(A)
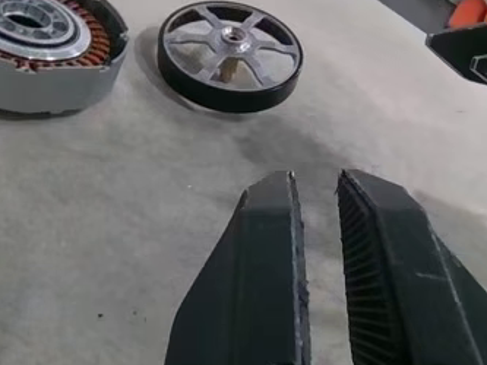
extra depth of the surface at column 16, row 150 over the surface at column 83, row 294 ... 3 cm
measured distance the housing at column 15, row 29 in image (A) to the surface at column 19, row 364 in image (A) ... 14 cm
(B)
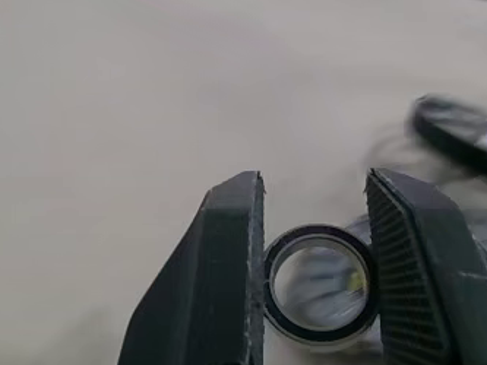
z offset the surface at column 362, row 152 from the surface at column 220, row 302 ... 24 cm
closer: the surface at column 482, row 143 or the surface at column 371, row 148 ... the surface at column 482, row 143
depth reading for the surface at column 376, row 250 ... 9 cm
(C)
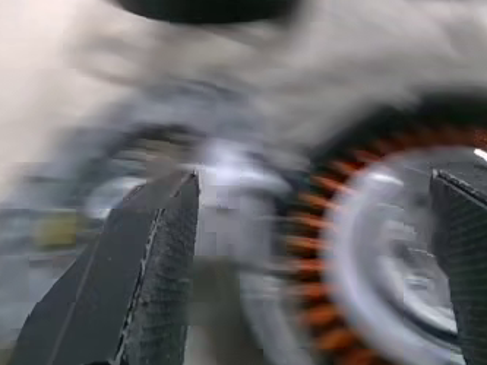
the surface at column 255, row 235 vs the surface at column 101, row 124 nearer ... the surface at column 255, row 235
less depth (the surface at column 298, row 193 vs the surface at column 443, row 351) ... the surface at column 443, row 351
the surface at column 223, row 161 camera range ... 14 cm
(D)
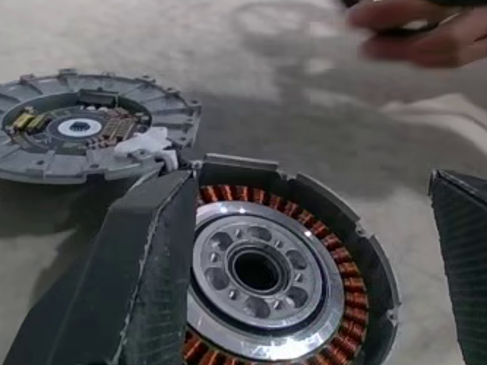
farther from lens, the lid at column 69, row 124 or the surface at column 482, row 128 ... the surface at column 482, row 128
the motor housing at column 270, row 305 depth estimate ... 16 cm
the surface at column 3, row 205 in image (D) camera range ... 18 cm
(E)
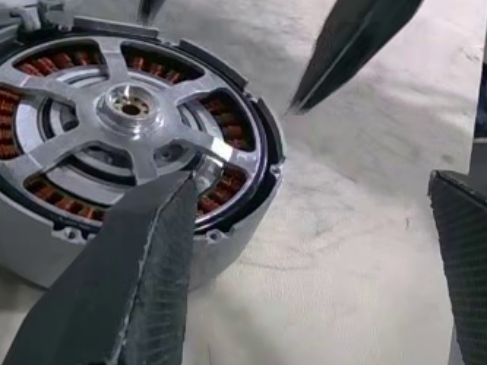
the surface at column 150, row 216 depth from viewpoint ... 8 cm
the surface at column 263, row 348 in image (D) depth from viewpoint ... 15 cm
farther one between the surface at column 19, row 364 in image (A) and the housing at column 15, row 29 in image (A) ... the housing at column 15, row 29 in image (A)
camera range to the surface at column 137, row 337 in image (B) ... 7 cm
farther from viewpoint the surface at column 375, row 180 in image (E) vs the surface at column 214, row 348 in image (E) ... the surface at column 375, row 180 in image (E)
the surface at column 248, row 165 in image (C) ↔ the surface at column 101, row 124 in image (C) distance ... 6 cm
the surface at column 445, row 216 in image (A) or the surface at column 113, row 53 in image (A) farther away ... the surface at column 445, row 216 in image (A)
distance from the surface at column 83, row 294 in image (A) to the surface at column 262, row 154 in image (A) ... 12 cm
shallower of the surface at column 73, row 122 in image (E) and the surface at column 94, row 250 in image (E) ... the surface at column 94, row 250 in image (E)
